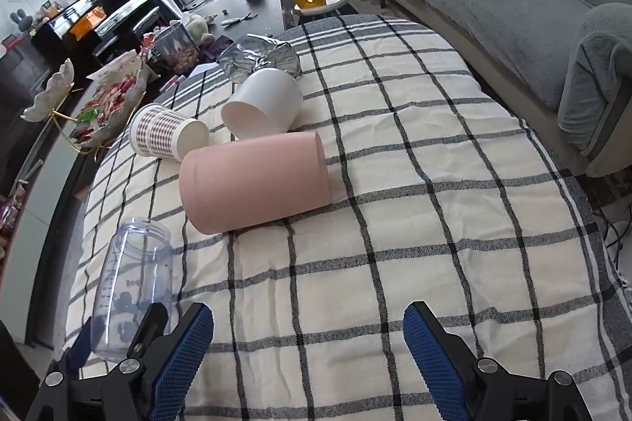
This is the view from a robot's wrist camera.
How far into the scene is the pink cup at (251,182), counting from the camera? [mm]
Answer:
About 199 mm
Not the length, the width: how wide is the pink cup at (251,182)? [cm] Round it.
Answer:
About 6 cm
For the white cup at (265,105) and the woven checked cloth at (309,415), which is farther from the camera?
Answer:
The white cup
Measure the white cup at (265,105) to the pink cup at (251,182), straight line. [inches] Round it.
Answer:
About 3 in
